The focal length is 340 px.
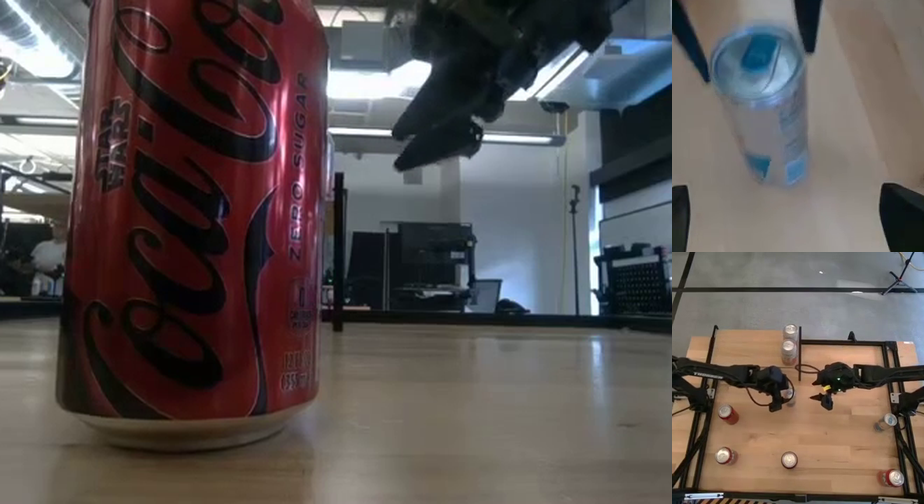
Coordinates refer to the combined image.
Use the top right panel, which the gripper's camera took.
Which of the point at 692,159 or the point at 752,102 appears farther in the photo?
the point at 692,159

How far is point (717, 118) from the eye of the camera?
32.2 cm

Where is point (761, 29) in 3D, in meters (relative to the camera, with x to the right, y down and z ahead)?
(-0.021, -0.052, 0.189)

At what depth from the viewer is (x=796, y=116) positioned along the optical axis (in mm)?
203

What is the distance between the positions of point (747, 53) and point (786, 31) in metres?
0.024

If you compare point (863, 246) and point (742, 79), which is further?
point (863, 246)

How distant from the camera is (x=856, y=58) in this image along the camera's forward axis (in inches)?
13.96

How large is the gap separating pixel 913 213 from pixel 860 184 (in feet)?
0.643

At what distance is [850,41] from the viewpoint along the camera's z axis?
36.6 cm

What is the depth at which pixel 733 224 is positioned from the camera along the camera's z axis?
270 millimetres

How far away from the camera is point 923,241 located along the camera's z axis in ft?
0.289

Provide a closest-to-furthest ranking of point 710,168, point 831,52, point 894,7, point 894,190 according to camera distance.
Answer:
point 894,190, point 710,168, point 831,52, point 894,7

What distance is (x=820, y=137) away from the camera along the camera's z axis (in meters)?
0.309

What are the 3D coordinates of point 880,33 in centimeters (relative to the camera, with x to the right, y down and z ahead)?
(8.2, -9.4, 37.1)

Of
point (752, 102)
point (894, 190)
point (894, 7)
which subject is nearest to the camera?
point (894, 190)

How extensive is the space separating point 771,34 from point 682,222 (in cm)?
12.4

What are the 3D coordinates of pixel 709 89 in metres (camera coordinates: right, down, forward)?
(-0.089, -0.037, 0.340)

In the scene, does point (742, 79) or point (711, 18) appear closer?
point (742, 79)

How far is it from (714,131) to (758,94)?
15.3 centimetres

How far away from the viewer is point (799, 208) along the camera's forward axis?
0.276 meters

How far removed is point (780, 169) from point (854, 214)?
0.240ft

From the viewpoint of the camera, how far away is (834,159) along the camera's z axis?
298 millimetres

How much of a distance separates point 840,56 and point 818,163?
0.396 feet
